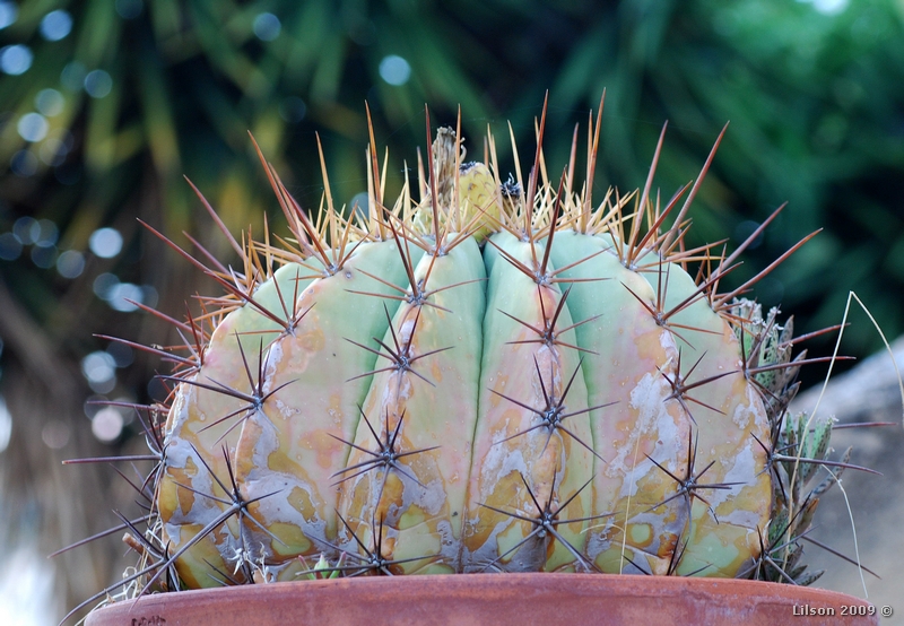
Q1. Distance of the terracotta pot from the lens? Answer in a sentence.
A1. Looking through the camera, the terracotta pot is about 0.405 metres away.

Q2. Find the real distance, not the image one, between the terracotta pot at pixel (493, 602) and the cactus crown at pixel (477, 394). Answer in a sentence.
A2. The direct distance between the terracotta pot at pixel (493, 602) and the cactus crown at pixel (477, 394) works out to 0.080 metres.

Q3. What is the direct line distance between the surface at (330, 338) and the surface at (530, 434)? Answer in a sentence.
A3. The surface at (530, 434) lies at a distance from the surface at (330, 338) of about 0.081 metres.

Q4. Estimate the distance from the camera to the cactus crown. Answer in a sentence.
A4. The cactus crown has a depth from the camera of 0.455 metres.

